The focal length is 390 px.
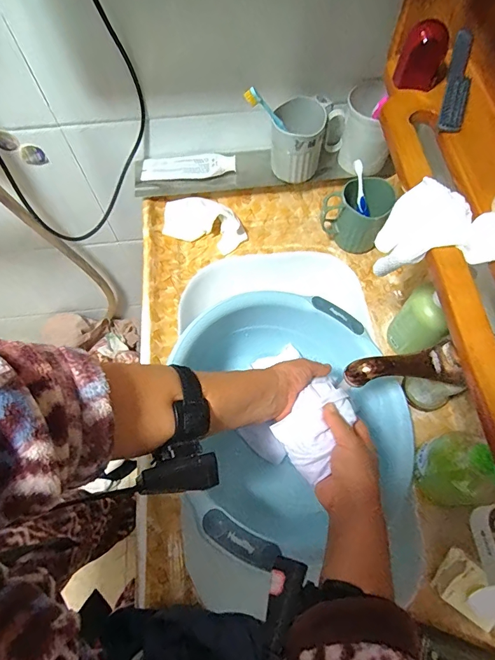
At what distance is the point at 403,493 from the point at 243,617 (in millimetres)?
256

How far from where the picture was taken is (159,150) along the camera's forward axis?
2.323 ft

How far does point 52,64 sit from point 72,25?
0.313ft

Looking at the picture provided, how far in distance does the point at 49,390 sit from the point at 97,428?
0.046m

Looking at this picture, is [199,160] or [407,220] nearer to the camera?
[407,220]

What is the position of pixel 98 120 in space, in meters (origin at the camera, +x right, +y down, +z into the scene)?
(-0.255, -0.358, 0.660)

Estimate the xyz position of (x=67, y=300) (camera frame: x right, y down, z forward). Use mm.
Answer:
(-573, -94, 1227)

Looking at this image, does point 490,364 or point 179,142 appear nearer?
point 490,364

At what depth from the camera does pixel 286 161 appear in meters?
0.653

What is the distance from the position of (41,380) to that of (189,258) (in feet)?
1.637

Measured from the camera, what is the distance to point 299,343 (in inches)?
26.57

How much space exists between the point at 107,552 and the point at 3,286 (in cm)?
80.6

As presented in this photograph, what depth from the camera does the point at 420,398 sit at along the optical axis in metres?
0.564

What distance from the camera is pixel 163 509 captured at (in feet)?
1.702

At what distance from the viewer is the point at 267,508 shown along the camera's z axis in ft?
1.941

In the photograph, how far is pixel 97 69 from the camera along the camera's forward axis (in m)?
0.579

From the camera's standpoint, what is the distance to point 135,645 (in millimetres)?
447

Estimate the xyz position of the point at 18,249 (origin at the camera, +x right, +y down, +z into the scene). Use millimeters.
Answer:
(-619, -218, 1046)

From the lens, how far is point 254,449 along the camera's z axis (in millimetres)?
606

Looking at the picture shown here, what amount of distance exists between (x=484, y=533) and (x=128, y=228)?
0.837m

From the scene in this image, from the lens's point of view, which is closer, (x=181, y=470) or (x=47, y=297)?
(x=181, y=470)

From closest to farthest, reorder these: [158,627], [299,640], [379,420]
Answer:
[299,640], [158,627], [379,420]

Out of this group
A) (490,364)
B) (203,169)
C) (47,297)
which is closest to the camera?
(490,364)
